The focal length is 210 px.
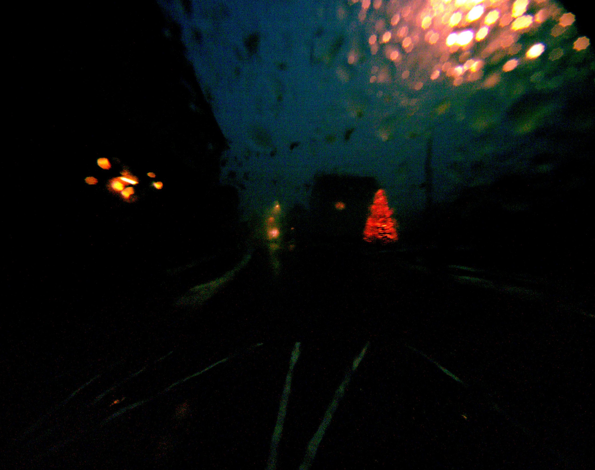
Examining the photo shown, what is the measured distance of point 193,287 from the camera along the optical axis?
6.21m

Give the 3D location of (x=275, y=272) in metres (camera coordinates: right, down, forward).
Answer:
(-1.04, 1.54, 9.24)

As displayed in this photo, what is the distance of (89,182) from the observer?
5.31 meters

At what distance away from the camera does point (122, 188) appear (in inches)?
248

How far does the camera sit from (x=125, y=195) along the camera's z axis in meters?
6.39

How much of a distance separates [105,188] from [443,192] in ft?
24.9

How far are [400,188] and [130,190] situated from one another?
26.4 feet

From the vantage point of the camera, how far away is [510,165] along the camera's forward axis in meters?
9.54

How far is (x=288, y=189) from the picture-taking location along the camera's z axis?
1385 centimetres

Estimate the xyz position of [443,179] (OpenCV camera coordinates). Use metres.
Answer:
(0.85, -0.34, 1.23)

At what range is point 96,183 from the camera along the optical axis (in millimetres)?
5384

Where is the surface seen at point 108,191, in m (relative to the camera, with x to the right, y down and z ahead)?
(-5.25, -1.27, 5.76)

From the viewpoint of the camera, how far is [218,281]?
277 inches

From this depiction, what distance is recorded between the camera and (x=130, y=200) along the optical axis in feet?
21.7
